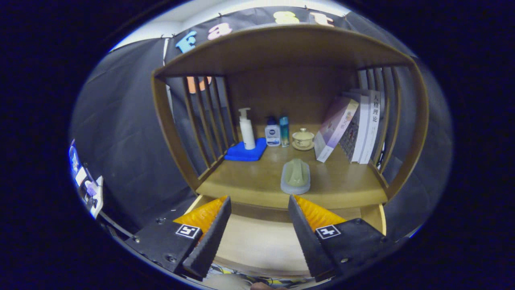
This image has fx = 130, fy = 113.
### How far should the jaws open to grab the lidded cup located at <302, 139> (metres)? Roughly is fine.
Around 0.08 metres across.

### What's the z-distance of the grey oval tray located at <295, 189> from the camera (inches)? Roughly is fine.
Roughly 11 inches from the viewpoint.

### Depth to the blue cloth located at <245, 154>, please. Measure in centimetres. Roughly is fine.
About 46 centimetres.

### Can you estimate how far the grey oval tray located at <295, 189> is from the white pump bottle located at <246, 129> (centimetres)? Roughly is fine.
About 32 centimetres, straight-line.

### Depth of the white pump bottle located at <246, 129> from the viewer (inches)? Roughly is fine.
19 inches.

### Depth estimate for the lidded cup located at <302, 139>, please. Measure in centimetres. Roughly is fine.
It's about 44 centimetres away.

